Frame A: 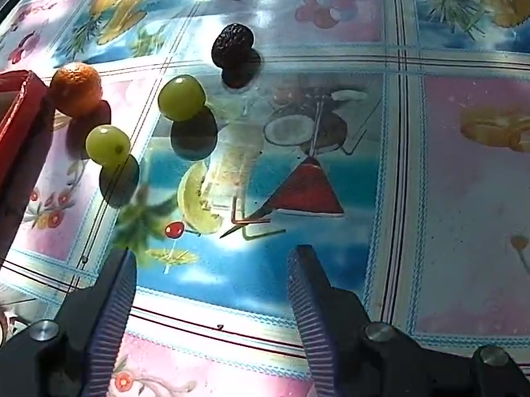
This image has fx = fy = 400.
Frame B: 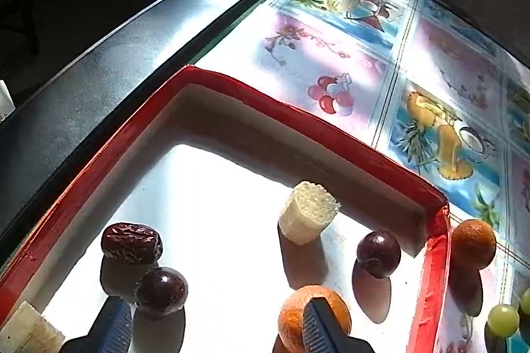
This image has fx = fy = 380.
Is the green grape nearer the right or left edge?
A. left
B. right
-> B
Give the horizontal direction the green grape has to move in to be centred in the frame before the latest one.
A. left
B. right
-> B
